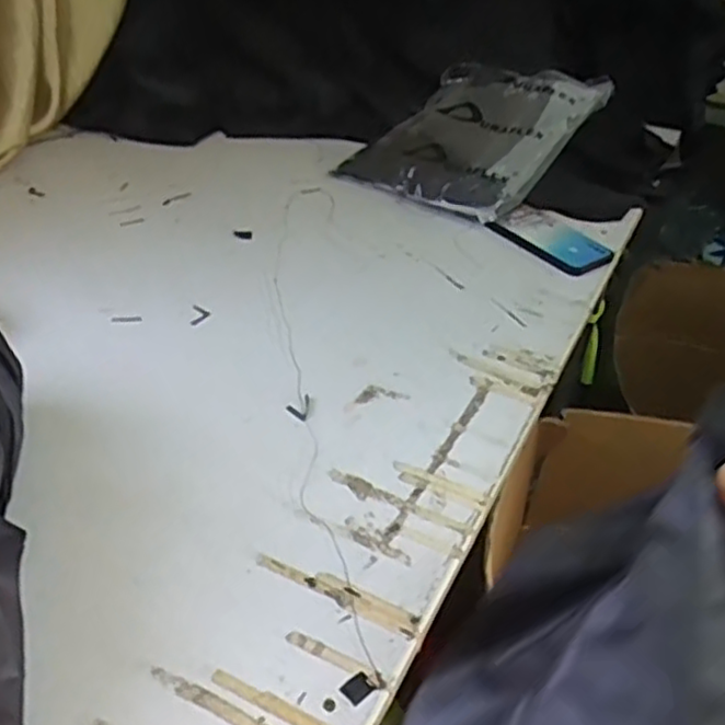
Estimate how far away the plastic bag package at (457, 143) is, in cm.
107.6
